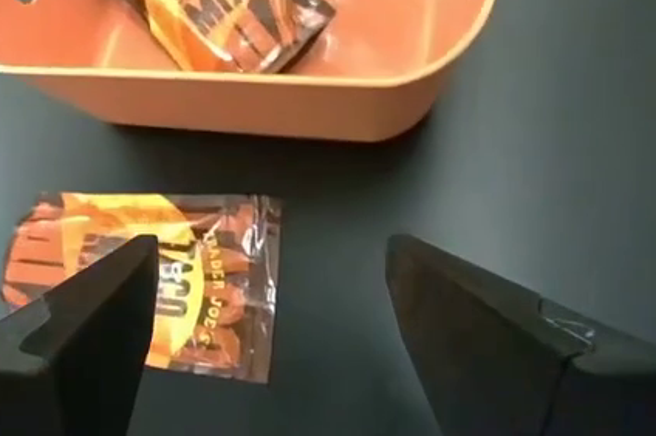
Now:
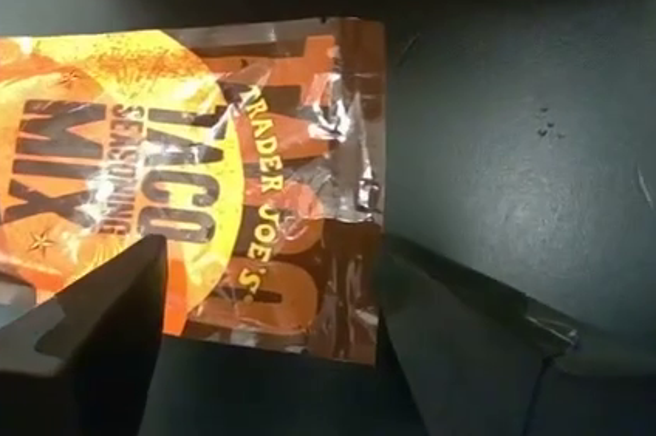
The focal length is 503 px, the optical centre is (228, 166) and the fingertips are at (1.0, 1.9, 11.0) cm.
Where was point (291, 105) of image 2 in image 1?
[230, 242]
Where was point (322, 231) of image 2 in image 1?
[244, 312]
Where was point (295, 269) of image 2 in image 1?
[228, 332]
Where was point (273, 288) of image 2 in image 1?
[217, 342]
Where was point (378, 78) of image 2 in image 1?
[276, 228]
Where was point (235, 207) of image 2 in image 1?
[198, 297]
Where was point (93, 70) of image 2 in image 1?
[121, 216]
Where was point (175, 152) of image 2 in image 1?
[166, 265]
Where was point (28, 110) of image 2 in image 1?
[86, 239]
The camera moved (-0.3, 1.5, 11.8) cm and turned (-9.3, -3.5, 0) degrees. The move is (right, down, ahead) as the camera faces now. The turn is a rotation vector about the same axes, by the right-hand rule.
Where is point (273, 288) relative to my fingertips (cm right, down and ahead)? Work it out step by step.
In image 1: (217, 342)
Lens distortion: small
Without the rotation = (217, 342) rotated by (9.3, 3.5, 0) degrees = (248, 255)
Disparity in y = 255 − 288 = -33 px
Pixels from centre = 255 − 166 = 89 px
Depth = (focal length × move down − pixels from centre × move ahead) ÷ disparity = (503 × 1.5 − 89 × 11.8) ÷ (-33) = (754.5 − 1050.2) ÷ (-33) = -295.7 ÷ (-33) = 9.0 cm
Right of the camera = (x − centre x) × depth ÷ focal length = (273 − 228) × 9.0 ÷ 503 = 0.8 cm
Down from the camera = (y − centre y) × depth ÷ focal length = (288 − 166) × 9.0 ÷ 503 = 2.2 cm
From the fingertips = (right, down, depth) − fingertips = (0.8, 2.2, 9.0) − (1.0, 1.9, 11.0) = (-0.2, 0.3, -2.0) cm
Between the fingers? yes
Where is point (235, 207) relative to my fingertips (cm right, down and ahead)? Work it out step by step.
In image 1: (198, 297)
Lens distortion: small
Without the rotation = (198, 297) rotated by (9.3, 3.5, 0) degrees = (229, 212)
Disparity in x = 229 − 235 = -6 px, too small to triangulate
Estimated depth ≈ 10.1 cm
Right of the camera = (x − centre x) × depth ÷ focal length = (235 − 228) × 10.1 ÷ 503 = 0.1 cm
Down from the camera = (y − centre y) × depth ÷ focal length = (207 − 166) × 10.1 ÷ 503 = 0.8 cm
From the fingertips = (right, down, depth) − fingertips = (0.1, 0.8, 10.1) − (1.0, 1.9, 11.0) = (-0.9, -1.1, -0.9) cm
Between the fingers? maybe
